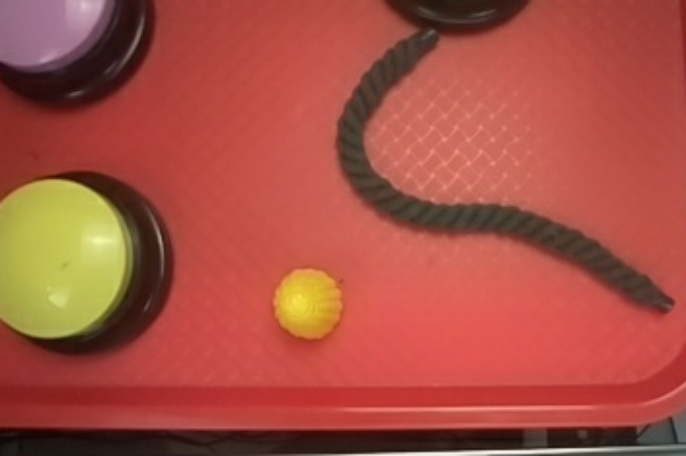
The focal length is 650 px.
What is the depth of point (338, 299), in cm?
28.4
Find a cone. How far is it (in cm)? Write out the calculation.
Location: (312, 304)
Endpoints: (307, 267), (307, 340)
Apparent size = 340 − 267 = 73 px
True size ≈ 3.1 cm
Distance from the camera = focal length × true size / apparent size = 650 × 3.1 / 73 = 27.6 cm
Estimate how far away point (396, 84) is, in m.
0.297
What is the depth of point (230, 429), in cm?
27.9
